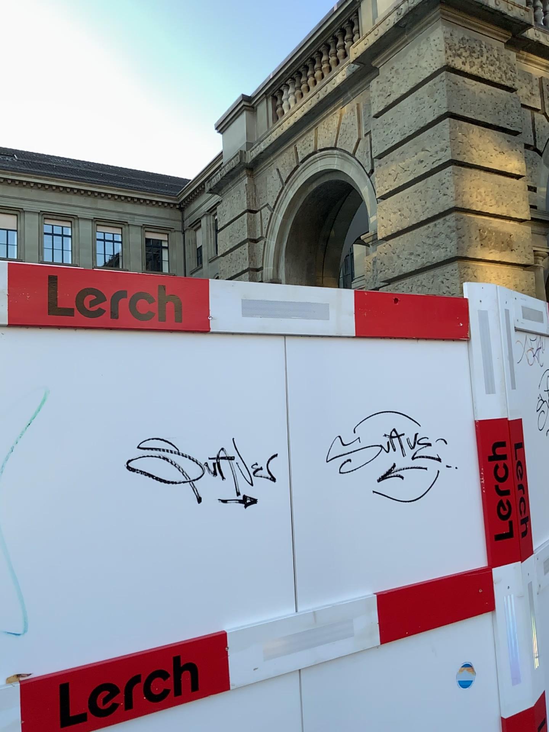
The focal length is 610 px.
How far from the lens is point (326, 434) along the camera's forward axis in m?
1.85

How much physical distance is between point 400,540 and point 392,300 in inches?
30.5

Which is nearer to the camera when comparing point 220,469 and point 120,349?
point 120,349

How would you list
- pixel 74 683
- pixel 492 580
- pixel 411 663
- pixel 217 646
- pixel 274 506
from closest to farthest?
1. pixel 74 683
2. pixel 217 646
3. pixel 274 506
4. pixel 411 663
5. pixel 492 580

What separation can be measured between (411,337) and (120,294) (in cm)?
99

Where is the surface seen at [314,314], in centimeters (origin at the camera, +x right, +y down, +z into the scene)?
(12, -13, 184)

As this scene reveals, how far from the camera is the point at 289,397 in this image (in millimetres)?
1801

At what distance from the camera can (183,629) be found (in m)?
1.58

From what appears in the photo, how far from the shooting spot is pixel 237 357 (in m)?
1.73

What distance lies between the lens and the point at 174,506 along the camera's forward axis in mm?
1594

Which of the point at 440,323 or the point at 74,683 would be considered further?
the point at 440,323

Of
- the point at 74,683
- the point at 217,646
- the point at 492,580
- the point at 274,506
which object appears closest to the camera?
the point at 74,683

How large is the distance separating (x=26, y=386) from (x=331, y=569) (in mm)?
1016

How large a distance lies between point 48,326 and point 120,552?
584 mm

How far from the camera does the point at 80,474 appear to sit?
1480mm

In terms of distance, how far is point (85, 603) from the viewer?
1.46 metres

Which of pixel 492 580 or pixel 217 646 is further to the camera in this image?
pixel 492 580

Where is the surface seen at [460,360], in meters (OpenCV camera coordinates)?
(0.67, 0.01, 2.17)

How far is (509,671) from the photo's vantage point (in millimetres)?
2098

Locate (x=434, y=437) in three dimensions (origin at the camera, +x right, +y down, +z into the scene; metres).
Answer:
(0.55, 0.27, 2.06)

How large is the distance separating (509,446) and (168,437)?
4.12ft

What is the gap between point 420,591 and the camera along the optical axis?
1938mm

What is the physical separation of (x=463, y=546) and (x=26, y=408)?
148cm
